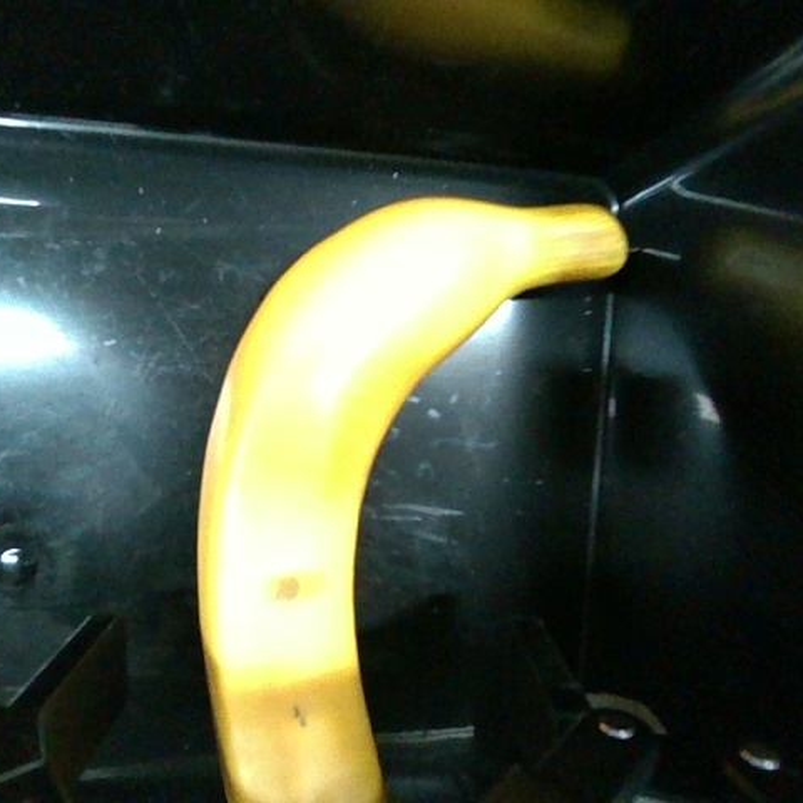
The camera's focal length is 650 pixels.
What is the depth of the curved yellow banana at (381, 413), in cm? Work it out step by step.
Real span: about 12.9 cm
Edges: (223, 766), (476, 203)
Span in the image = sqrt((476 - 223)^2 + (766 - 203)^2) = 617 px
Distance = focal length * real span / span in the image = 650 * 12.9 / 617 = 13.6 cm
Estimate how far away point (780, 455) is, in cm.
12.5
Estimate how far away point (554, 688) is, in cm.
12.0
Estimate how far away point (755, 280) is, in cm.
13.2
